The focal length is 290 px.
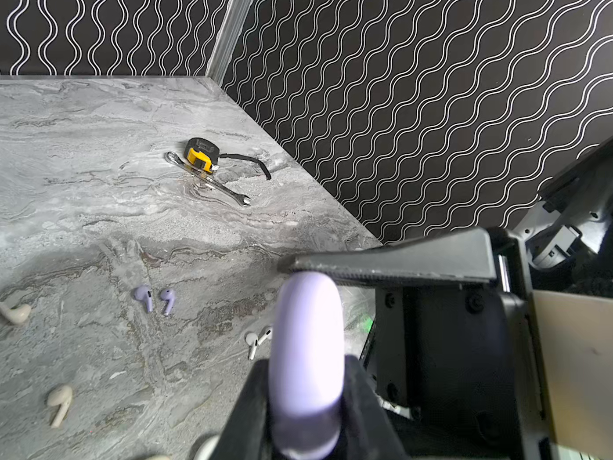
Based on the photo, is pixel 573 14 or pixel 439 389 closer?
pixel 439 389

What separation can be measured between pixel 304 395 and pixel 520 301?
93 millimetres

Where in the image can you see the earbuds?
(170, 298)

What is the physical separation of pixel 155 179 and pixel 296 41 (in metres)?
0.501

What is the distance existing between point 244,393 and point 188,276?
0.388 meters

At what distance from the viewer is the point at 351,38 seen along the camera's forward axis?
2.196 ft

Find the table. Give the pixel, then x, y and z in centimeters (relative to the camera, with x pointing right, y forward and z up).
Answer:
(33, 165), at (-37.7, 40.9, 8.5)

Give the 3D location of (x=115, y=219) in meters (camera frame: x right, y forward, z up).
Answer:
(-0.273, 0.428, 0.016)

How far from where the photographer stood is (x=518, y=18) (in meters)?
0.506

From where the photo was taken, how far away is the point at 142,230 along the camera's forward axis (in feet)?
1.446

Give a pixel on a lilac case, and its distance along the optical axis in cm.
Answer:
(306, 316), 8.4 cm

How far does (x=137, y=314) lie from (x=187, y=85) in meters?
0.597

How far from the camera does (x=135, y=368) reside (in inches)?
13.33

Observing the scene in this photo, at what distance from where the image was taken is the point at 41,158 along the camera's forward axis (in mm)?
421

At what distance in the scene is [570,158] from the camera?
541 millimetres

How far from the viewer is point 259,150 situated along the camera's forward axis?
739mm

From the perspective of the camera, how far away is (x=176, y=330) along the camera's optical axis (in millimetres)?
385

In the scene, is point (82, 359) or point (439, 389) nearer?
point (439, 389)

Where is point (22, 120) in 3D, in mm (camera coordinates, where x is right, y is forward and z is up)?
(-427, 441, 156)

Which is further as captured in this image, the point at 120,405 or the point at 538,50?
the point at 538,50
